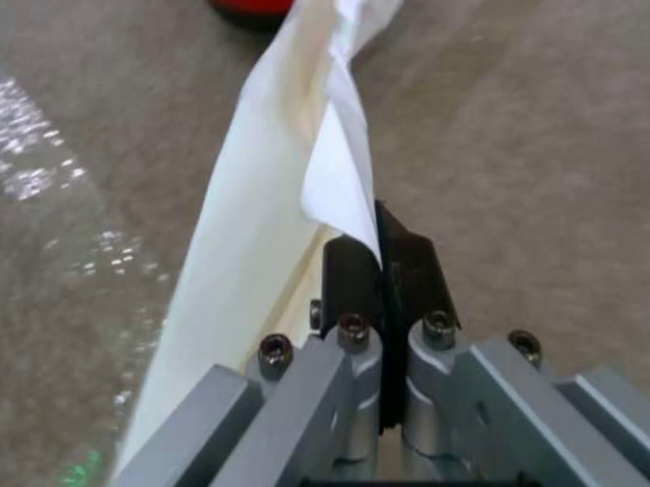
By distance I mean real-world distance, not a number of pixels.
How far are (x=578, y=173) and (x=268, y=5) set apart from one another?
8.43 inches

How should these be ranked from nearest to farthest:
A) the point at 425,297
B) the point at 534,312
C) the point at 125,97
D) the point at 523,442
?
the point at 523,442 → the point at 425,297 → the point at 534,312 → the point at 125,97

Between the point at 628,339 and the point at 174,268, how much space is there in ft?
0.803

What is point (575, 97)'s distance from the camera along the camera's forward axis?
0.274 meters

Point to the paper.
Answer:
(272, 207)

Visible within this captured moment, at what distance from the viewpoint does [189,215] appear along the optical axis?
24.9 cm

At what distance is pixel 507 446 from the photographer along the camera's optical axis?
2.85 inches

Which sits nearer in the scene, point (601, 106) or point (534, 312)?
point (534, 312)

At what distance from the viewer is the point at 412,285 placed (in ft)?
0.360

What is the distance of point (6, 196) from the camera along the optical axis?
0.267 m

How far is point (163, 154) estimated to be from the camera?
27.5cm

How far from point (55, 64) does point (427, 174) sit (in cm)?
32.4

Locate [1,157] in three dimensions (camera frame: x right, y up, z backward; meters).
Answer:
(-0.236, 0.047, -0.286)

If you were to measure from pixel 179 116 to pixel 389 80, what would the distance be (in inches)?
6.36

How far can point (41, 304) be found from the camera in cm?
22.4

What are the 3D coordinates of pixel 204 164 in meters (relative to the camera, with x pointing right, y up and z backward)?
(-0.083, 0.041, -0.268)

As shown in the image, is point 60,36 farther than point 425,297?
Yes

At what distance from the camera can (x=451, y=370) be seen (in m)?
0.088
